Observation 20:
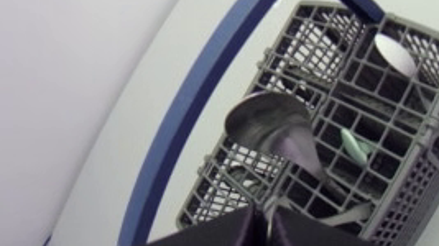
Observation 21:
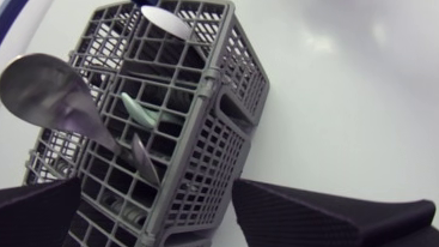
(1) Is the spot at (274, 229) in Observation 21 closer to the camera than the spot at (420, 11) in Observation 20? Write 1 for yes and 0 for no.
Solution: 1
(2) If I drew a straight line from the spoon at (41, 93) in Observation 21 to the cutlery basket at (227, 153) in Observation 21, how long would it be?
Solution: about 14.4 centimetres
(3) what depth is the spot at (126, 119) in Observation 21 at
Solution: about 17.4 centimetres
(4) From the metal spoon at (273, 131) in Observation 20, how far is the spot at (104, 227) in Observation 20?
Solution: about 53.3 centimetres
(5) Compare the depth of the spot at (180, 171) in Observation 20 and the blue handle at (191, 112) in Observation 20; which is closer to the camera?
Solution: the blue handle at (191, 112) in Observation 20
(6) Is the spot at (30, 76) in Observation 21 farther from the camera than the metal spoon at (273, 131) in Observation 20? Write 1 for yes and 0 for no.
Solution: 0
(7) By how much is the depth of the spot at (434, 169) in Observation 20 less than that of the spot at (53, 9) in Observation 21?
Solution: 30.2 centimetres
